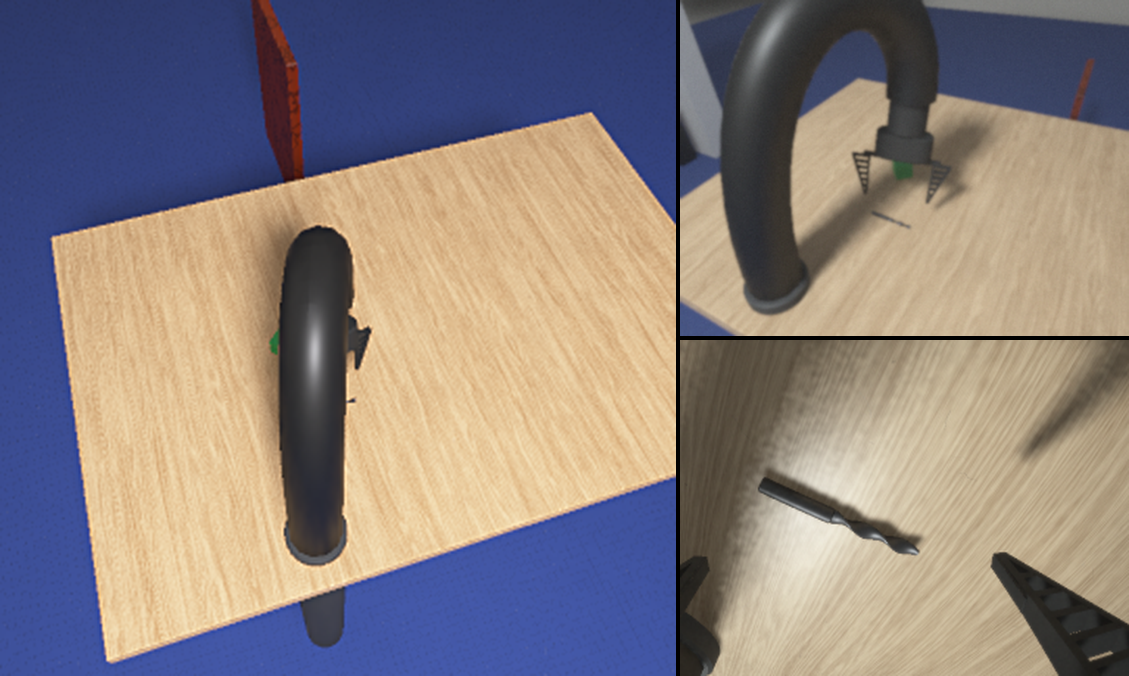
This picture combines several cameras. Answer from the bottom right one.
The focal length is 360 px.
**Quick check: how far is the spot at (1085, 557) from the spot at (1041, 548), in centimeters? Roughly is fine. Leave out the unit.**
3

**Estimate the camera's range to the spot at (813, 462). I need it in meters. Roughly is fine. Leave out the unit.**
0.14

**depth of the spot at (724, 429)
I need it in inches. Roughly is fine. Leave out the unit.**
5

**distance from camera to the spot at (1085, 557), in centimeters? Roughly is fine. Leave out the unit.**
17

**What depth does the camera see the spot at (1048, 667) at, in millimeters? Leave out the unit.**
242

